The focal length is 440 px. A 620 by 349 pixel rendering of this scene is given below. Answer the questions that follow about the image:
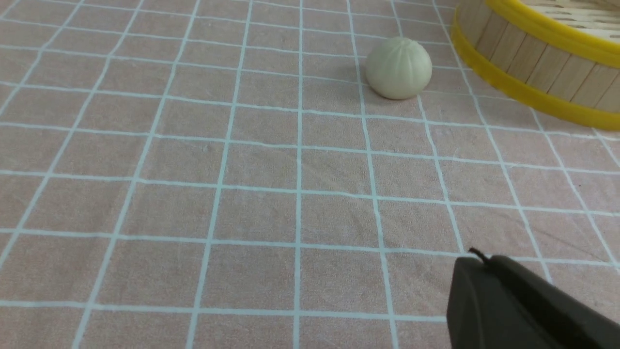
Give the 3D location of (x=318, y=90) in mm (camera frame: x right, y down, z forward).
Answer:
(5, -70, 343)

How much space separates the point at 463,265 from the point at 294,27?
1.116 ft

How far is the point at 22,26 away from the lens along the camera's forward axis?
0.352m

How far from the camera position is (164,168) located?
0.270m

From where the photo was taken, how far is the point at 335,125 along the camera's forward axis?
31.7 cm

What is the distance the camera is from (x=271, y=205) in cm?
26.1

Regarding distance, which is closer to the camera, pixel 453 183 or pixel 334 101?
pixel 453 183

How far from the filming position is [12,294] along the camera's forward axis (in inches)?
8.12

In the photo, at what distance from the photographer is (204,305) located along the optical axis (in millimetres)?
215

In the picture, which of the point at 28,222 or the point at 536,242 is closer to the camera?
the point at 28,222

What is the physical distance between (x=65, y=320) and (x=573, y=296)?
0.263 metres

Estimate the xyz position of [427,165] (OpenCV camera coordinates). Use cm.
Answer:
(7.9, -1.0, 30.2)

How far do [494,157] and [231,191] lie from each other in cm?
18.9

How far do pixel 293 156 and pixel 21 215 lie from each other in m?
0.158

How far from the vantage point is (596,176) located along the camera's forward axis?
317 millimetres

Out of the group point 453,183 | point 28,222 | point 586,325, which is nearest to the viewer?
point 586,325

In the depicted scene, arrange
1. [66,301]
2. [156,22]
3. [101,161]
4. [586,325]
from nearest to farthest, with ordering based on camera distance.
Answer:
[586,325] < [66,301] < [101,161] < [156,22]

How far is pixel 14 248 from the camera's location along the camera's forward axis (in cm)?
22.2

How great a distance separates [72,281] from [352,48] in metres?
0.287

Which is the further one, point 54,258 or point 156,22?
point 156,22

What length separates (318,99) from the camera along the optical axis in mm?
336

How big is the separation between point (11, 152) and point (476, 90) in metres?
0.343

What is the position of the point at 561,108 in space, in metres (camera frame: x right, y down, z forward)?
(0.201, -0.058, 0.355)
